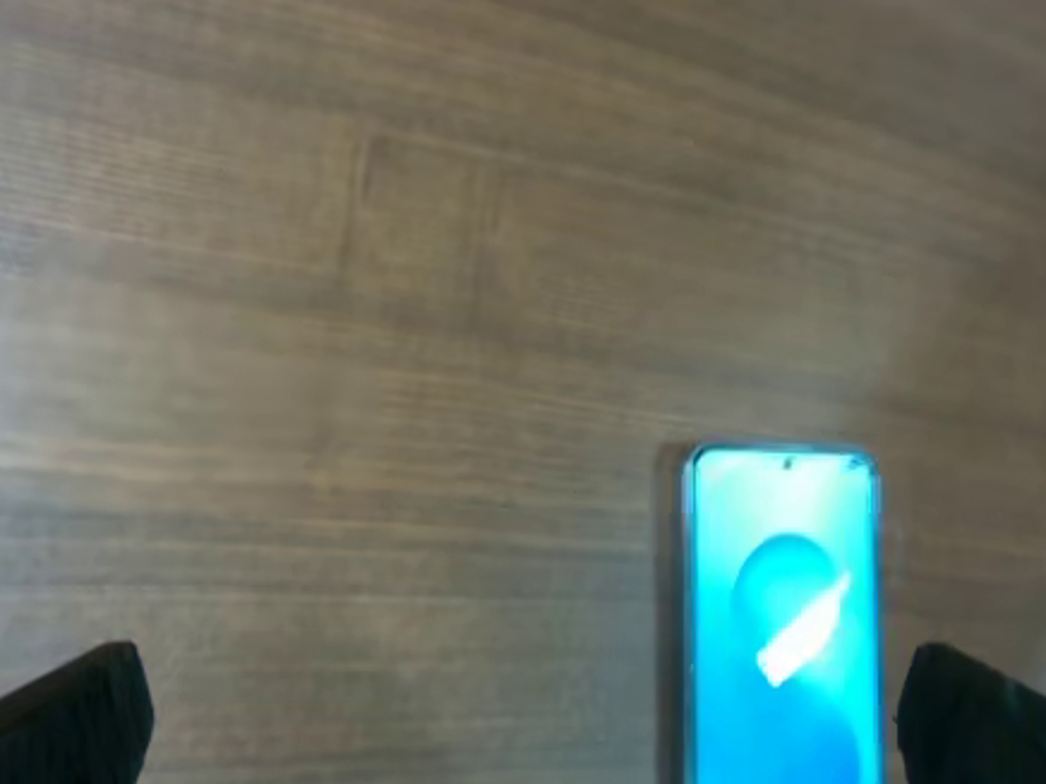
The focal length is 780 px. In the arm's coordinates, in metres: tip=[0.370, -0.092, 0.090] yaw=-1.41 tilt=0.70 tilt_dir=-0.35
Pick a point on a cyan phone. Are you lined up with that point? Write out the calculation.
Cyan phone: at (780, 502)
Where the gripper would land if lowered straight down: (366, 598)
Gap right in the image: about 0.121 m
Gap up in the image: about 0.026 m
Image right, in the arm's axes = (cos(yaw), sin(yaw)) = (cos(-1.41), sin(-1.41)) = (0.160, -0.987)
Image up, in the arm's axes = (-sin(yaw), cos(yaw)) = (0.987, 0.160)
Move = gap right * image right + gap up * image up = 0.121 * (0.160, -0.987) + 0.026 * (0.987, 0.160) = (0.045, -0.115) m
Target = tip + move = (0.370, -0.092) + (0.045, -0.115) = (0.415, -0.207) m
Distance to move = sqrt(0.045^2 + (-0.115)^2) = 0.123 m
Lined up (within 0.02 m)? 0.123 >= 0.02, so no
